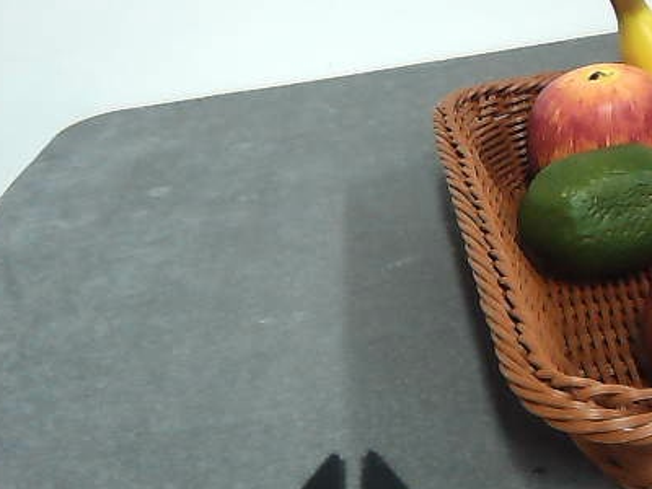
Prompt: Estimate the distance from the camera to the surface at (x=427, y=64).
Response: 71.0cm

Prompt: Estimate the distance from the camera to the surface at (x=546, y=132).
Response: 37.2cm

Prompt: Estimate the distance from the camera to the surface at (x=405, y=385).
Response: 31.4cm

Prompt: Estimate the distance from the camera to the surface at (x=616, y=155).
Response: 32.6cm

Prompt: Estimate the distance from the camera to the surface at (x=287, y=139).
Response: 60.1cm

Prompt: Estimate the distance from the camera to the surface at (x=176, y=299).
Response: 40.8cm

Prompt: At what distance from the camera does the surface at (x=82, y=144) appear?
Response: 68.2cm

